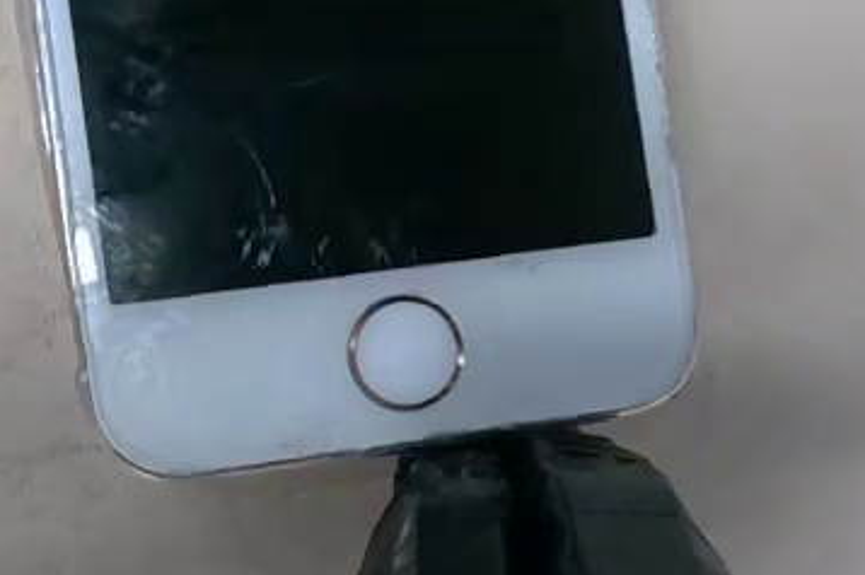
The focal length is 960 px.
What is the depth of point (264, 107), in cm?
8.5
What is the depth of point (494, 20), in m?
0.090
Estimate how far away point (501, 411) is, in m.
0.088
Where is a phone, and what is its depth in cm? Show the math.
Pixel: (344, 37)
Opposite edges: (46, 145), (661, 63)
Span in pixels = sqrt((661 - 46)^2 + (145 - 63)^2) = 620 px
Physical span: about 5.9 cm
Distance from the camera = focal length * physical span / span in pixels = 960 * 5.9 / 620 = 9.1 cm
